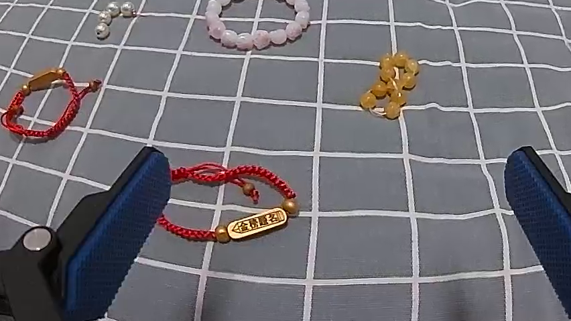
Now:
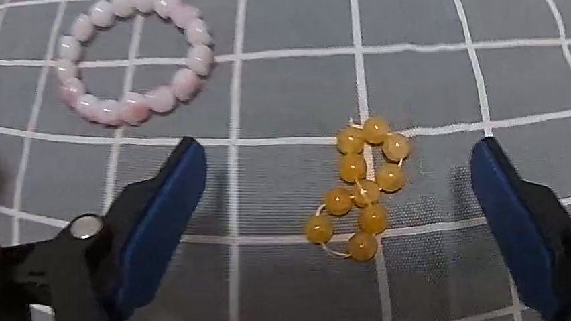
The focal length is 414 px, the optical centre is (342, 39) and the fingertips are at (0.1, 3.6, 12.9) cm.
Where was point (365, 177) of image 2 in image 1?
[393, 79]
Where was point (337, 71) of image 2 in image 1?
[380, 32]
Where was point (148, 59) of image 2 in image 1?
[267, 18]
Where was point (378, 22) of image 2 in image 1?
[404, 12]
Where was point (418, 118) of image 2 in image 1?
[423, 56]
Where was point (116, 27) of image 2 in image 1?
[245, 1]
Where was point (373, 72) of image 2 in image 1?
[400, 34]
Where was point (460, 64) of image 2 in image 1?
[449, 36]
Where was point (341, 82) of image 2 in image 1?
[382, 38]
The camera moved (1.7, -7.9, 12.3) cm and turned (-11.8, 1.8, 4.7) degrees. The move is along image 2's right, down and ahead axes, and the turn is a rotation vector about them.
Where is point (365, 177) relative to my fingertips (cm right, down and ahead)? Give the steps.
Match in image 1: (393, 79)
Lens distortion: small
Without the rotation = (393, 79) rotated by (11.8, -1.8, -4.7) degrees = (380, -10)
Disparity in y = -10 − 177 = -187 px
Pixels from centre = -10 − 39 = -49 px
Depth = (focal length × move down − pixels from centre × move ahead) / disparity = (414 × (-7.9) − (-49) × 12.3) / (-187) = (-3270.6 − (-602.7)) / (-187) = -2667.9 / (-187) = 14.3 cm
Right of the camera ≈ 0.8 cm
Down from the camera ≈ 5.0 cm
From the fingertips = (right, down, depth) − fingertips = (0.8, 5.0, 14.3) − (0.1, 3.6, 12.9) = (0.7, 1.4, 1.4) cm
Between the fingers? maybe
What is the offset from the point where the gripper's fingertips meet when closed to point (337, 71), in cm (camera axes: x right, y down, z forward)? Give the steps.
Match in image 1: (380, 32)
Lens distortion: small
Without the rotation = (380, 32) rotated by (11.8, -1.8, -4.7) degrees = (363, -57)
Disparity in y = -57 − 71 = -128 px
Pixels from centre = -57 − 39 = -96 px
Depth = (focal length × move down − pixels from centre × move ahead) / disparity = (414 × (-7.9) − (-96) × 12.3) / (-128) = (-3270.6 − (-1180.8)) / (-128) = -2089.8 / (-128) = 16.3 cm
Right of the camera = (x − centre x) × depth / focal length = (337 − 342) × 16.3 / 414 = -0.2 cm
Down from the camera = (y − centre y) × depth / focal length = (71 − 39) × 16.3 / 414 = 1.3 cm
From the fingertips = (right, down, depth) − fingertips = (-0.2, 1.3, 16.3) − (0.1, 3.6, 12.9) = (-0.3, -2.3, 3.4) cm
Between the fingers? no
